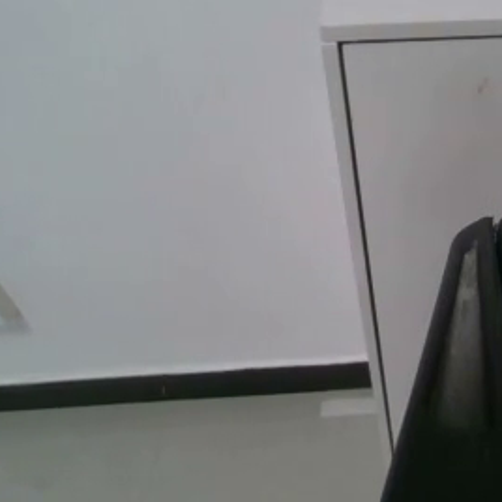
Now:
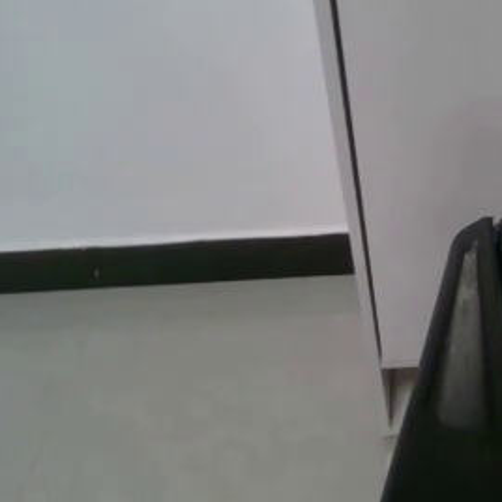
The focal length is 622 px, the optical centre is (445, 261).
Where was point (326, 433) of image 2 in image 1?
out of view
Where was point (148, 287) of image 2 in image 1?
[206, 399]
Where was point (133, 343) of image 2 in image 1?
[199, 450]
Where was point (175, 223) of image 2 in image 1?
[231, 356]
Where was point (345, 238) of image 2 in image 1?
[365, 363]
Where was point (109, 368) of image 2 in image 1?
[182, 472]
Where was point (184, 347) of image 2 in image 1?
[239, 454]
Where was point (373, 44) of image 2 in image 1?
[406, 356]
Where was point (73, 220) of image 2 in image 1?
[151, 355]
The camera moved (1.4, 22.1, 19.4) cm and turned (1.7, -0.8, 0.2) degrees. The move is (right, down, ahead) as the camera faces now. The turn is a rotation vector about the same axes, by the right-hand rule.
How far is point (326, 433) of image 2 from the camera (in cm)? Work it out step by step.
Same point in image 1: out of view, so can't triangulate
Depth by eye: about 66.6 cm
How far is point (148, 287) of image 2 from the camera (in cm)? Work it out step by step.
Same point in image 1: (206, 399)
Lens distortion: small
Corrected for the turn = (206, 399) rotated by (-1.7, 0.8, -0.2) degrees = (215, 419)
Parallax in y = 419 - 287 = 132 px
Pixels from centre = 419 - 261 = 158 px
Depth = (focal length * move down - pixels from centre * move ahead) / parallax = (622 * 22.1 - 158 * 19.4) / 132 = (13746.2 - 3065.2) / 132 = 10681 / 132 = 80.9 cm
